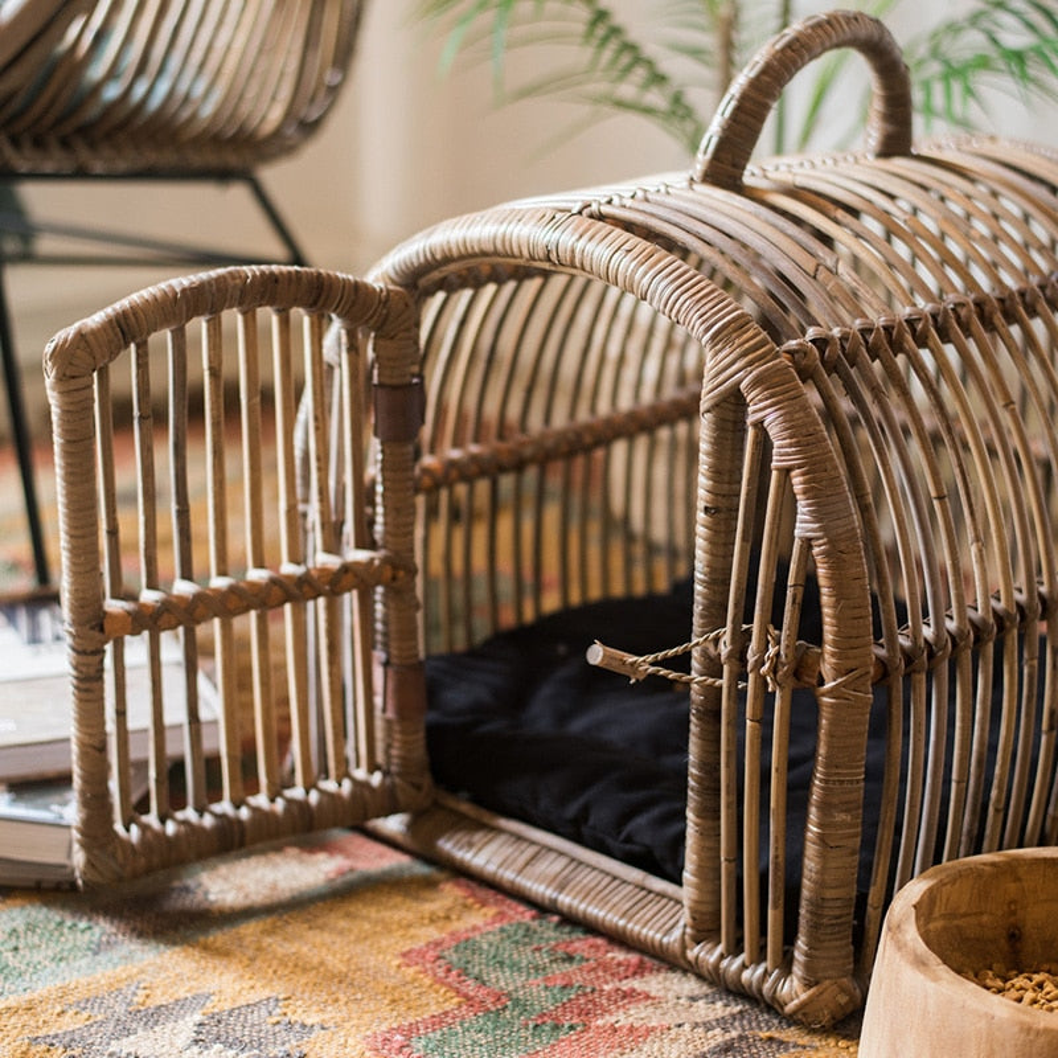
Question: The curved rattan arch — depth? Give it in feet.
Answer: ~3.8 ft.

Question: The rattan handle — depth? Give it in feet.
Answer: ~4.1 ft.

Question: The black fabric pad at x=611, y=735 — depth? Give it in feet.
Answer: ~4.6 ft.

